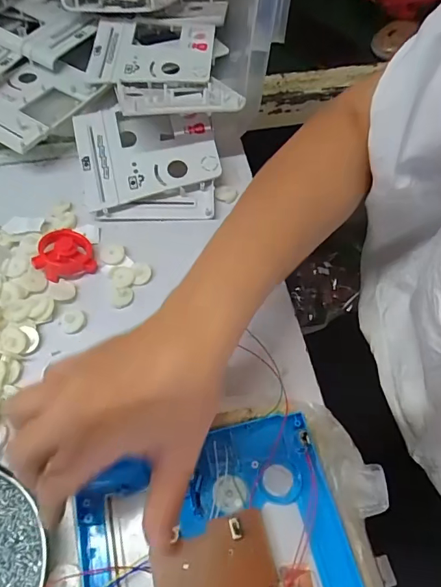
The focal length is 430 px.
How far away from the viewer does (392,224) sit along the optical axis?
0.353 metres

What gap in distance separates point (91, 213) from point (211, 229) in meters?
0.125

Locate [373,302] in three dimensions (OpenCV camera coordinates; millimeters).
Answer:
(156, 9, 440)

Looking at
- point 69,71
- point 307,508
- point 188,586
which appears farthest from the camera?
point 69,71

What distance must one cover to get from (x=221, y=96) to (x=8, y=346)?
1.072 ft

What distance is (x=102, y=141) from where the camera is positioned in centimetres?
45.5

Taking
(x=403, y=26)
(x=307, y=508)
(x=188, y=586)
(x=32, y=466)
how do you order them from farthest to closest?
(x=403, y=26) → (x=307, y=508) → (x=188, y=586) → (x=32, y=466)

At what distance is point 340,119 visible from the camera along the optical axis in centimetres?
32.0

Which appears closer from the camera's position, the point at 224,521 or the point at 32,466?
the point at 32,466

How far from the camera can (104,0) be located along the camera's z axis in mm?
543

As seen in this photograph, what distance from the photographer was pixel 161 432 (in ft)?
0.775

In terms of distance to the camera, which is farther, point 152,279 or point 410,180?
point 152,279

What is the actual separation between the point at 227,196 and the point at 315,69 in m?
0.243

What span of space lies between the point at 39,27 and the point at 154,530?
0.588 meters

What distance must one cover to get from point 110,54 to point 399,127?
15.15 inches

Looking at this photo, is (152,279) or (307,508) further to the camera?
(152,279)

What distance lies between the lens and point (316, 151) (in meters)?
0.323

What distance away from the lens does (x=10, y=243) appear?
426mm

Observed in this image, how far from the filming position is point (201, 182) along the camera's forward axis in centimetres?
45.3

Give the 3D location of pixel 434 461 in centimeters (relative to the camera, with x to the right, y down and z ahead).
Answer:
(16.8, 13.1, 34.1)

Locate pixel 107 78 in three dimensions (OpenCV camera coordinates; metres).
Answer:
(-0.130, -0.247, 0.492)

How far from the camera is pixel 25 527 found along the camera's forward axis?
0.304 m

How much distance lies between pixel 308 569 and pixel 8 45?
606 mm
